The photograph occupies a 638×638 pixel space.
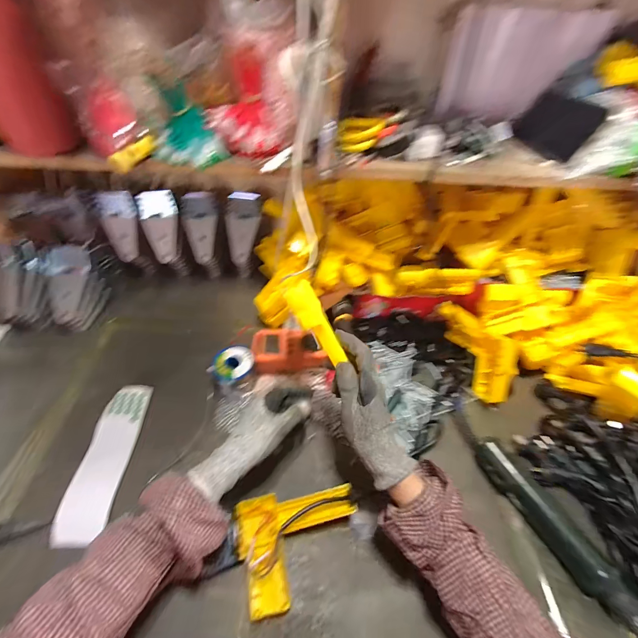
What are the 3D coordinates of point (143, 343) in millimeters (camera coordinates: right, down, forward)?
(-353, 50, 640)

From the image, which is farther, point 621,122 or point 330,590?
point 621,122

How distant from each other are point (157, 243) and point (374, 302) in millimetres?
466

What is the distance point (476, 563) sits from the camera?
0.32 m

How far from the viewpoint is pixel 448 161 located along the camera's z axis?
50.5 cm

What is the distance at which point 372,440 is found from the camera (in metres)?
0.36

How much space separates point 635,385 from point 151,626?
704 millimetres

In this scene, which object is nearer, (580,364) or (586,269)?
(580,364)

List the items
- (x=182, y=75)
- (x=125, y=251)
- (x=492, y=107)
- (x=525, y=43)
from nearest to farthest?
(x=182, y=75)
(x=525, y=43)
(x=492, y=107)
(x=125, y=251)

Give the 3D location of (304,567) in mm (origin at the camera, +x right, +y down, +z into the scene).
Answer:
(-19, 304, 394)

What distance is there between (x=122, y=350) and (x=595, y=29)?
37.21 inches

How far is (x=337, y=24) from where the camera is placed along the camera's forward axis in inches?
14.07

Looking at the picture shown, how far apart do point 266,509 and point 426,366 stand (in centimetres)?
36.7

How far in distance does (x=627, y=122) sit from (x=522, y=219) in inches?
7.86

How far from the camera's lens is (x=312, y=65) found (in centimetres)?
38.7

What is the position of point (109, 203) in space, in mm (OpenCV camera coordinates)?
(-418, -229, 635)

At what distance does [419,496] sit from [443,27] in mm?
686

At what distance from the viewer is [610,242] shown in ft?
2.02

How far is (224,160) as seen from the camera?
47.5cm

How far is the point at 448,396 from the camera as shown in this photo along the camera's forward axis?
553 millimetres

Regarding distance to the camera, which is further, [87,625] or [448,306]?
[448,306]

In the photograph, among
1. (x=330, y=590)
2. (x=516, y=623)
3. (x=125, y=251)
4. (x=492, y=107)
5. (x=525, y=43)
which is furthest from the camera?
(x=125, y=251)

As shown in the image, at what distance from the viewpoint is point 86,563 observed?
11.16 inches
